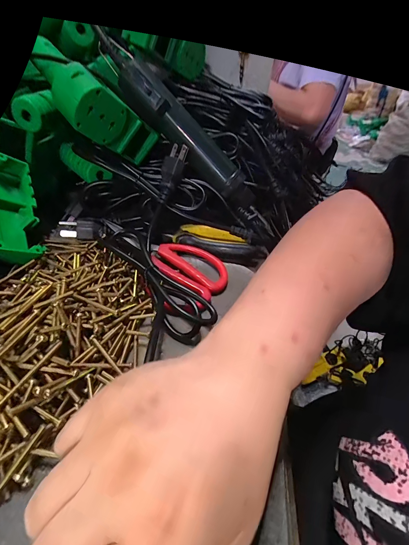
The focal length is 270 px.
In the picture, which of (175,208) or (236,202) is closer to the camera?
(175,208)

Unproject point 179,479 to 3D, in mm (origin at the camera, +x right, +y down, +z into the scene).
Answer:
(-9, 77, 101)

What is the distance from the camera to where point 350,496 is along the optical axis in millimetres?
159

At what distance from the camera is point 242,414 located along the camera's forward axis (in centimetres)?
11.9

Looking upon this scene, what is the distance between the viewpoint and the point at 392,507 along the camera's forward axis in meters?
0.14

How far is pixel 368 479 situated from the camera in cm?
15.5

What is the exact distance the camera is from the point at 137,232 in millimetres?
344

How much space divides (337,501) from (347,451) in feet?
0.10

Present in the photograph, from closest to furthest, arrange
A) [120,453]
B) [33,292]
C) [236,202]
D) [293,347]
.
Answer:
[120,453]
[293,347]
[33,292]
[236,202]

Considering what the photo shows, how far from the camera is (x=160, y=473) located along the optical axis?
101 millimetres

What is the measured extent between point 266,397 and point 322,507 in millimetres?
178

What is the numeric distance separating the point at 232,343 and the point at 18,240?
270 millimetres

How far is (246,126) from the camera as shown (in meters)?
0.37

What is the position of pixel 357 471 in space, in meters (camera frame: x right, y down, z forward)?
(0.092, 0.119, 0.163)

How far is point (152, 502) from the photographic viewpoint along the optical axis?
96mm

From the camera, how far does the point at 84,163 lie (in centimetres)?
31.9

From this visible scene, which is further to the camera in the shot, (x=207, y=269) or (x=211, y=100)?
(x=211, y=100)

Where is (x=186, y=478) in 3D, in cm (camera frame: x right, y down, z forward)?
(-0.7, 7.7, 10.1)

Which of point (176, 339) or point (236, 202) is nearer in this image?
point (176, 339)

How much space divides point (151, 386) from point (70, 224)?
10.09 inches

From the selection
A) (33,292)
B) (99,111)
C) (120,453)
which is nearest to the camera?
(120,453)

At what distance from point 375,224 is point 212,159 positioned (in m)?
0.20

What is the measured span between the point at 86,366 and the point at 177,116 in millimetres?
288
